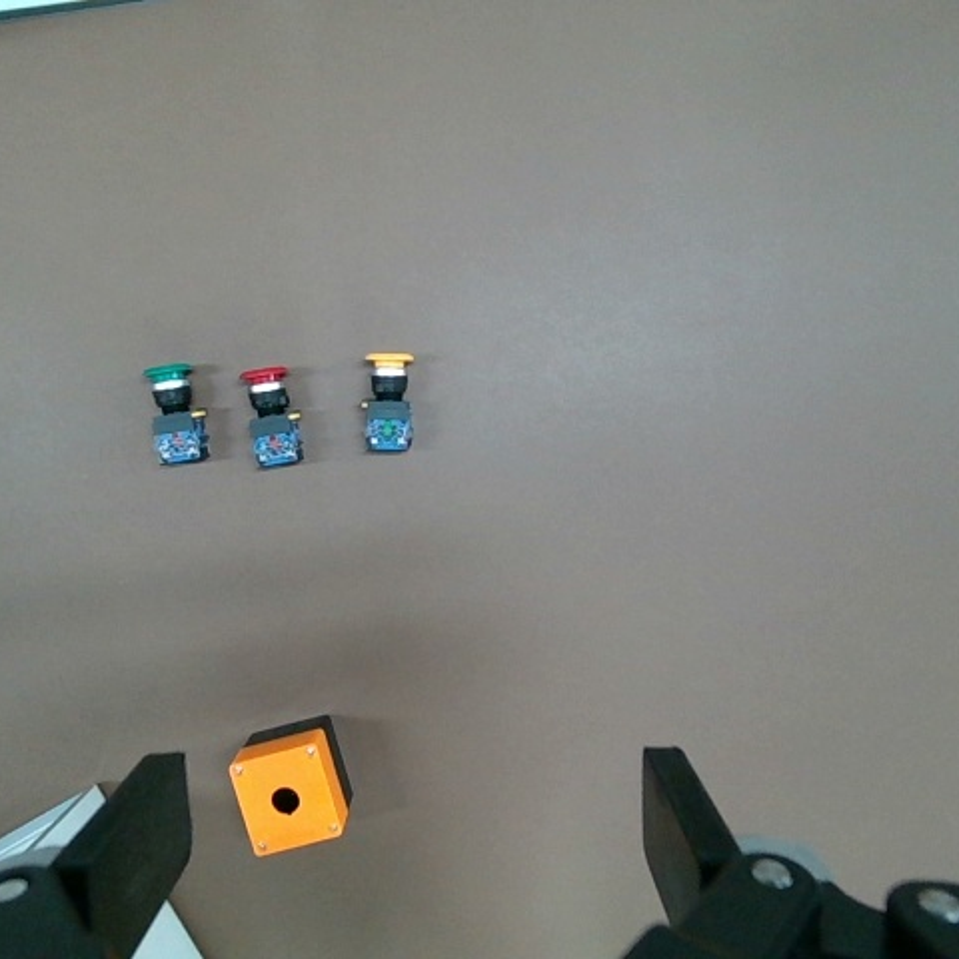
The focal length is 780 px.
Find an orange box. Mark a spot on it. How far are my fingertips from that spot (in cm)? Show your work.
Where the fingertips would meet: at (415, 764), depth ≈ 16.4 cm
Orange box: at (290, 780), depth ≈ 60.1 cm
Forward = object depth − fingertip depth = 60.1 − 16.4 = 43.7 cm
Right of the fingertips ≈ -12.6 cm
Down from the fingertips ≈ 17.2 cm
Straight-line distance = √(forward² + right² + down²) = √(43.7² + (-12.6)² + 17.2²) = 48.6 cm
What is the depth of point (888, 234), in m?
0.627
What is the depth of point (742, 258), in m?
0.629
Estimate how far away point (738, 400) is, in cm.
63.9
